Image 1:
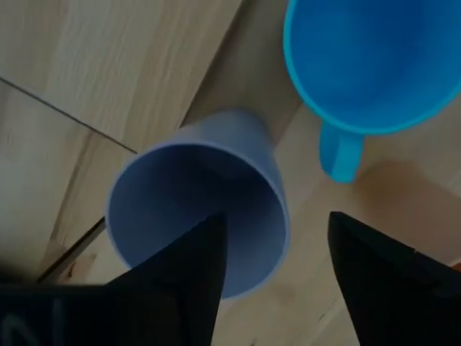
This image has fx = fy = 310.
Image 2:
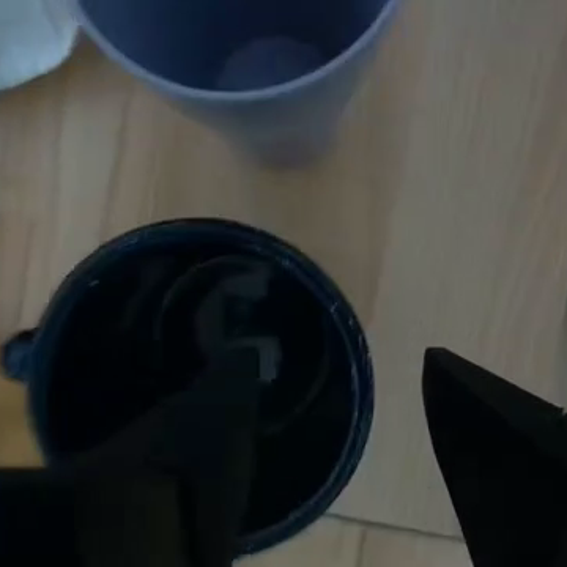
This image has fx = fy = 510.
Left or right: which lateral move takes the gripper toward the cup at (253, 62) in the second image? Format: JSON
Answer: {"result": "left"}
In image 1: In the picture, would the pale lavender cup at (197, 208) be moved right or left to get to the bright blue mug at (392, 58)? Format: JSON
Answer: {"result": "right"}
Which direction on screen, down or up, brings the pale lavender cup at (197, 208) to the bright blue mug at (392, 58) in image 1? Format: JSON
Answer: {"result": "up"}
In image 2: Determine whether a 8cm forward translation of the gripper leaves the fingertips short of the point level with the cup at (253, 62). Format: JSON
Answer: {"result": true}
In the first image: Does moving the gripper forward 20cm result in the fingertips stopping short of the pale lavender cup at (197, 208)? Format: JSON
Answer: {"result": false}
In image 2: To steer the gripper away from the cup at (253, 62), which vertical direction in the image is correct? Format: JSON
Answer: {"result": "down"}
